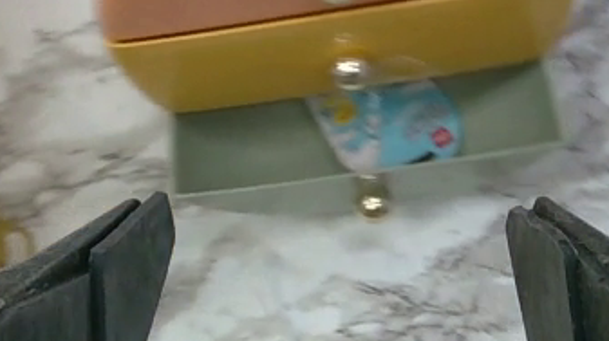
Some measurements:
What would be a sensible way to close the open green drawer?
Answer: Push its front or knob gently inward
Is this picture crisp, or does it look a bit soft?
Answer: Soft and somewhat blurry
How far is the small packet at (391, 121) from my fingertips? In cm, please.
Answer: 29.7
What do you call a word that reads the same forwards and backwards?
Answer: A word that reads the same in both directions is called a palindrome.
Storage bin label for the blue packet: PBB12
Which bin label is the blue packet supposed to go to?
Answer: PBB12
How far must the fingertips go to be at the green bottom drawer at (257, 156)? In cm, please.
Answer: 30.0
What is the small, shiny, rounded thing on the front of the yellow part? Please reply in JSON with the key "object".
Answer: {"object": "drawer knob"}
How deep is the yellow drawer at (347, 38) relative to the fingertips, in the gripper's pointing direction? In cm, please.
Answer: 17.1
